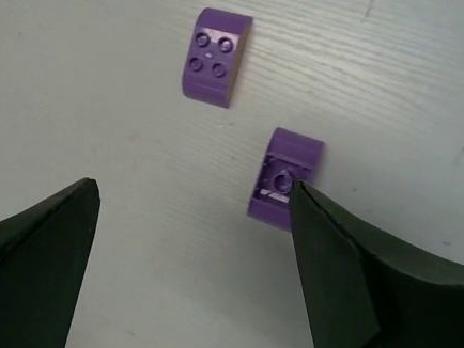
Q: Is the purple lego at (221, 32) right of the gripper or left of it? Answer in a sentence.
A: With respect to the fingers, the purple lego at (221, 32) is located on the right.
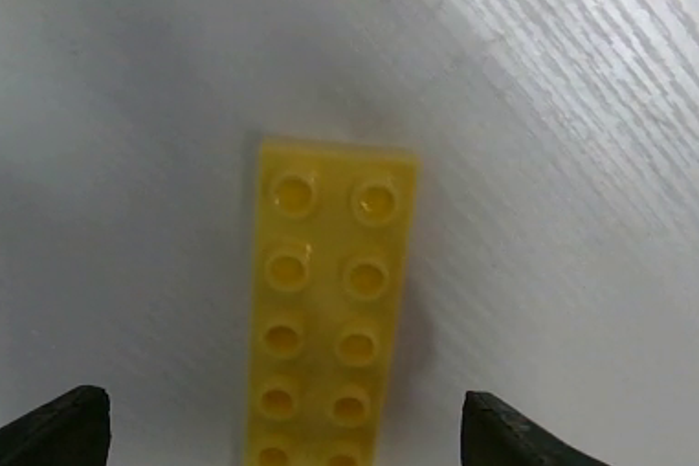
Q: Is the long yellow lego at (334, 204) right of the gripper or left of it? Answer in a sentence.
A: With respect to the fingers, the long yellow lego is located on the right.
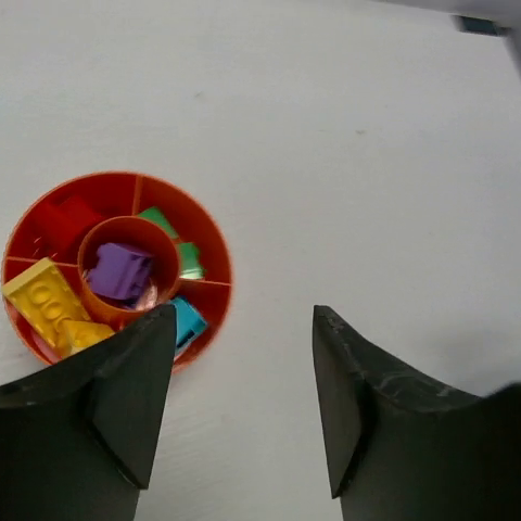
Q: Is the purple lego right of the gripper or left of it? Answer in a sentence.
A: With respect to the fingers, the purple lego is located on the left.
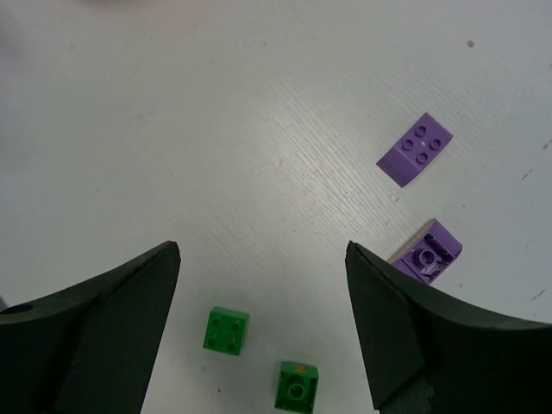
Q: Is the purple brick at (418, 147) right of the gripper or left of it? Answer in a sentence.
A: With respect to the fingers, the purple brick at (418, 147) is located on the right.
